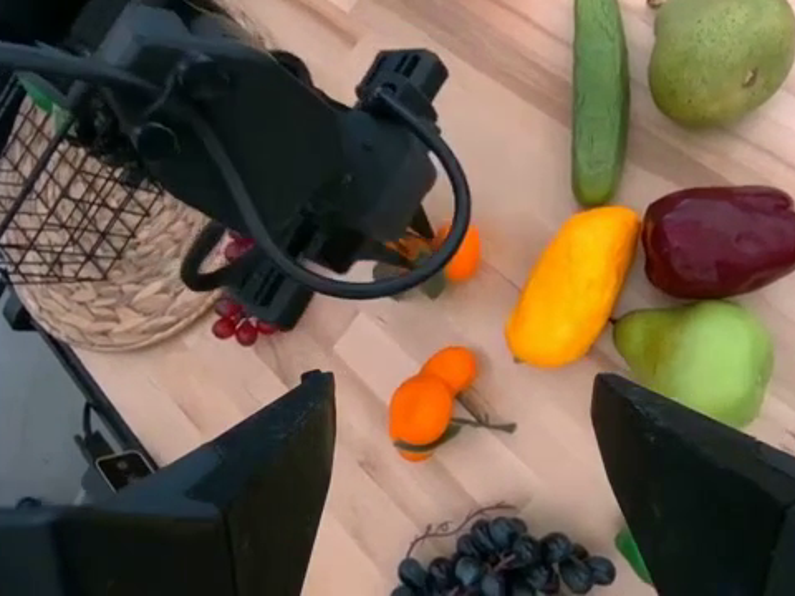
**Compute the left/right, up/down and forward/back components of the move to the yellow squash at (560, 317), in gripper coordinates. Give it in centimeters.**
Move 7.5 cm to the right, 6.8 cm down and 20.9 cm forward.

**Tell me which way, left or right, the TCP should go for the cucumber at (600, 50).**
Should be right.

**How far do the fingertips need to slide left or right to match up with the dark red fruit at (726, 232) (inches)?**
Just about 6.2 in to the right.

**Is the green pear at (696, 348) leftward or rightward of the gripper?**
Right, as far as I can tell.

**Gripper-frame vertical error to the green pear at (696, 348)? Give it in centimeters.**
The TCP, moving up or down in the gripper's frame to center on the green pear at (696, 348), needs to go 6.9 cm down.

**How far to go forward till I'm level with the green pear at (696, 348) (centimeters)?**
16.5 cm.

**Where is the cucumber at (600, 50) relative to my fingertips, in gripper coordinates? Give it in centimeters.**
Using the gripper's own axes, the move from the fingertips to the cucumber at (600, 50) is 10.8 cm to the right, 8.8 cm up and 29.3 cm forward.

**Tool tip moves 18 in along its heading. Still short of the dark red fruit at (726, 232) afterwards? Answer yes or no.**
no

